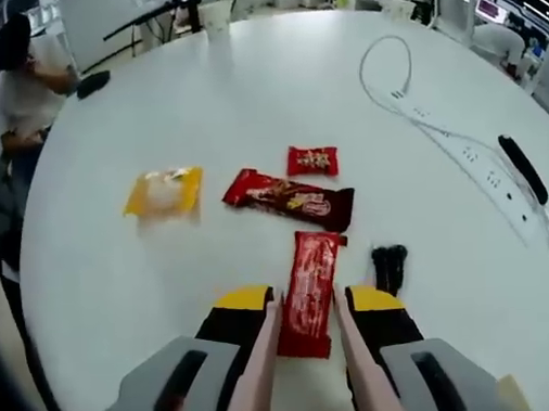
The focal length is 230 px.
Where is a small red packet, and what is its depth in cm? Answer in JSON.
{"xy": [313, 161], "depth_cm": 19.3}
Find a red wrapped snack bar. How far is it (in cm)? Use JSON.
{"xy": [308, 286], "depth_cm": 13.0}
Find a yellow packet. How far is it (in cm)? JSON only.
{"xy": [162, 191], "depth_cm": 15.9}
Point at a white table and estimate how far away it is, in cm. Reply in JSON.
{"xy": [230, 75], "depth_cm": 29.6}
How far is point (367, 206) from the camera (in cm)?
18.0
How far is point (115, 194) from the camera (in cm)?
17.0
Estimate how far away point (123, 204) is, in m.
0.165
